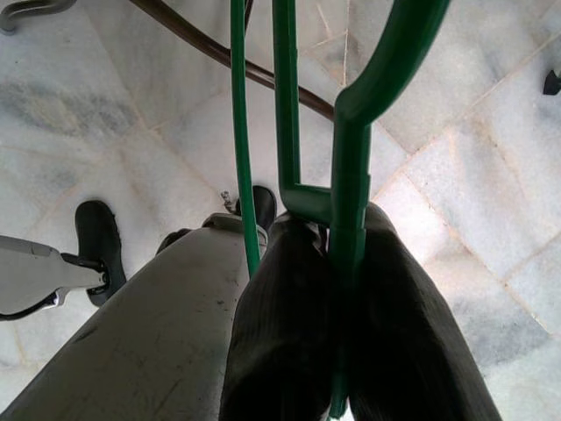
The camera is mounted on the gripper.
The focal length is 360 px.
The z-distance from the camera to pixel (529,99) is 0.606 m.
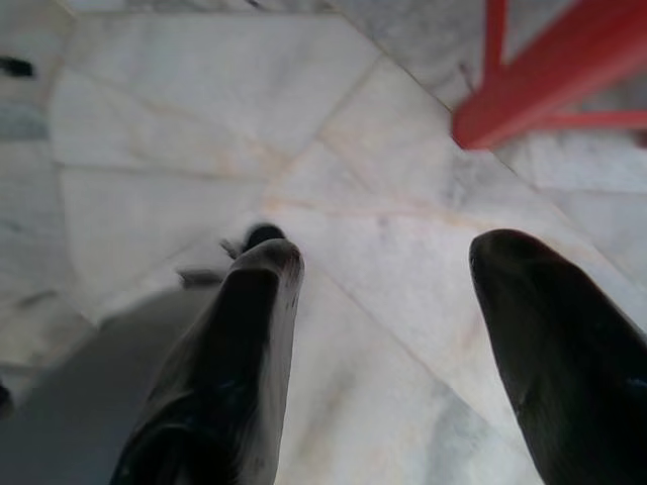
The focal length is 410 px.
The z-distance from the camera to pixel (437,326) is 0.647 m.
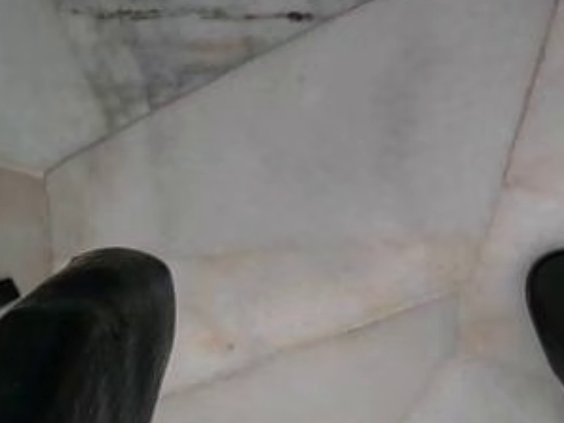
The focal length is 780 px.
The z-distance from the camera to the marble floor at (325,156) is 0.664 m.
